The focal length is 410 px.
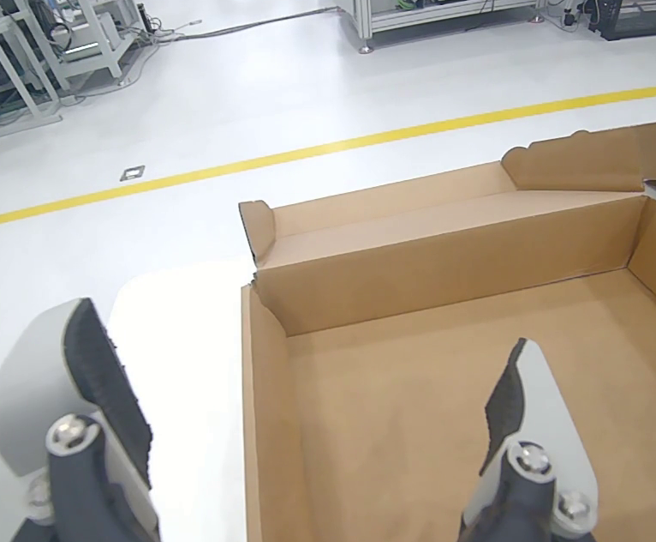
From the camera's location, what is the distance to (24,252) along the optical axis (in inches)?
69.50

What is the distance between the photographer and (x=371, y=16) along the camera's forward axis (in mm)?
2808

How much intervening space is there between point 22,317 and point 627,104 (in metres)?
2.789

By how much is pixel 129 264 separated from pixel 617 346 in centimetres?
163.7

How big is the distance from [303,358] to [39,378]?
0.255m

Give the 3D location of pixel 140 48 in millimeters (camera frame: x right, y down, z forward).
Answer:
(-1776, -2112, 3964)

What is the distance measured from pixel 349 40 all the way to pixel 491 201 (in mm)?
3146

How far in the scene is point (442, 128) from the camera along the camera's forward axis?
6.796 feet

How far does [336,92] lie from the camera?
253.2 cm

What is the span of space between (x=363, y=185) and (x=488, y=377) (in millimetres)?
1564

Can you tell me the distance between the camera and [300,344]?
33.4 centimetres

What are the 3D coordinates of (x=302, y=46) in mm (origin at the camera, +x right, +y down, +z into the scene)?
(-191, -1658, 3208)

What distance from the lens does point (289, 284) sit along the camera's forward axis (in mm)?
321

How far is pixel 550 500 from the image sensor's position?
0.244 ft

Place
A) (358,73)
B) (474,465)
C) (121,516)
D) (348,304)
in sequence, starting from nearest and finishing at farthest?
(121,516) < (474,465) < (348,304) < (358,73)

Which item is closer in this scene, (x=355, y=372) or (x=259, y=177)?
(x=355, y=372)

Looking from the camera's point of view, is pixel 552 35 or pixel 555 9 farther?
pixel 555 9

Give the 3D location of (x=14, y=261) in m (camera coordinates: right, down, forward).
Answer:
(-1.395, -0.050, 1.723)

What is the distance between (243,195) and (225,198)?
83 mm

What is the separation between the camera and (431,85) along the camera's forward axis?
2.424 m

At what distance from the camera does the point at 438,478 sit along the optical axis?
24.4cm

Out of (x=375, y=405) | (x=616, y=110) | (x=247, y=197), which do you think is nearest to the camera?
(x=375, y=405)
